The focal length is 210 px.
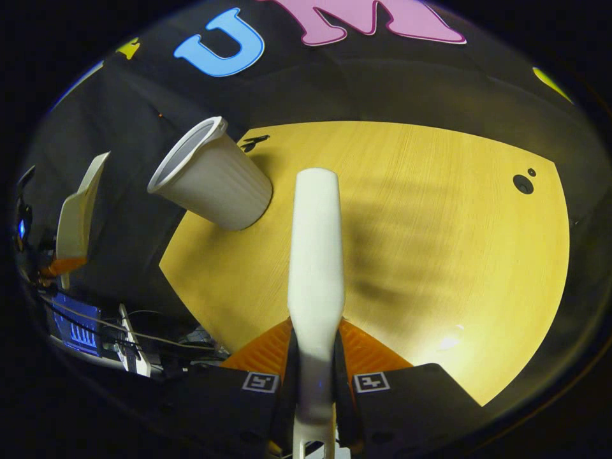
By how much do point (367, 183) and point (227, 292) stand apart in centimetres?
42.3

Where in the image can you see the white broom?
(315, 241)

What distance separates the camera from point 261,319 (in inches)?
14.69

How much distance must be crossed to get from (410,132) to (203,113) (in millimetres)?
685

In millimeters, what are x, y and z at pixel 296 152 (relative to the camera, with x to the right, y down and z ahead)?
(-29, -245, 530)

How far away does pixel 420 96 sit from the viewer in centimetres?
30.4

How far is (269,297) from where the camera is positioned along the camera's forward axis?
1.275 feet

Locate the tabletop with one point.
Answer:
[445,255]

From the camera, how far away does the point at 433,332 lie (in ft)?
0.76

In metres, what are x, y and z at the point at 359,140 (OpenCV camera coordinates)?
(0.136, -0.259, 0.464)

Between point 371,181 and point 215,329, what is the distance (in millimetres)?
532

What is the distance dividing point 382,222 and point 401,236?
46 millimetres

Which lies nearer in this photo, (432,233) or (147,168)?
(432,233)

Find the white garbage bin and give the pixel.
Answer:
(213, 175)

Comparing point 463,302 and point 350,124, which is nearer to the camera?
point 463,302

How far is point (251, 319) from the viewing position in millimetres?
383

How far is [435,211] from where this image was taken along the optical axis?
314 millimetres

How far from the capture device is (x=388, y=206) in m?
0.36

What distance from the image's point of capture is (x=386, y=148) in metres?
0.42

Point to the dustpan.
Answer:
[77,210]

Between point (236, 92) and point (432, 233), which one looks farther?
point (236, 92)
